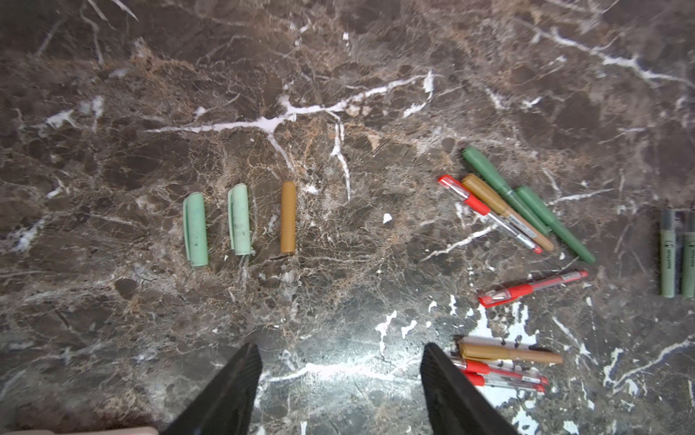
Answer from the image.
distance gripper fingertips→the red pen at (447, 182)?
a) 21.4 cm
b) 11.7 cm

a) 21.4 cm

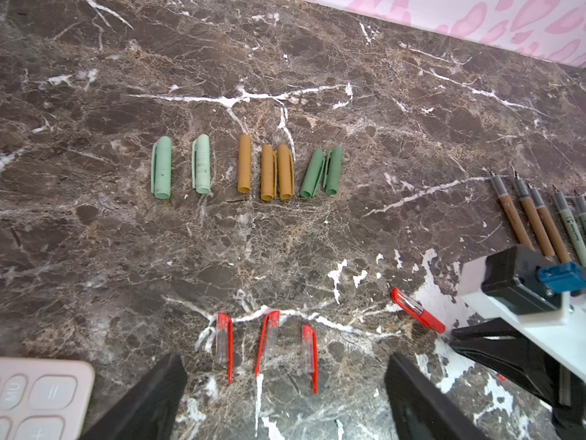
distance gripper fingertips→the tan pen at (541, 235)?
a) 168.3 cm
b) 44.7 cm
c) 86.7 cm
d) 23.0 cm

b) 44.7 cm

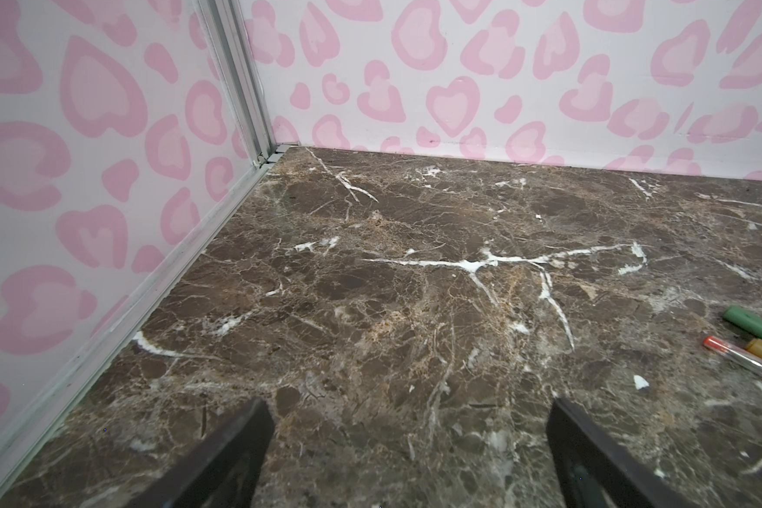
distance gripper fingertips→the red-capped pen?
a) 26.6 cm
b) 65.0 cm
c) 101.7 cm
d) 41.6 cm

a) 26.6 cm

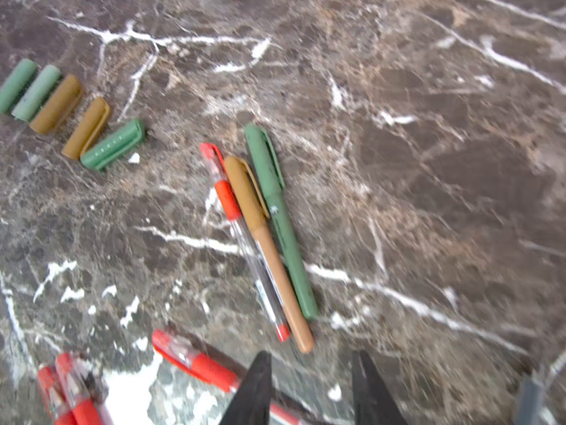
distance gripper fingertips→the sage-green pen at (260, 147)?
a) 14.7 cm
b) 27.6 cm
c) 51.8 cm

a) 14.7 cm

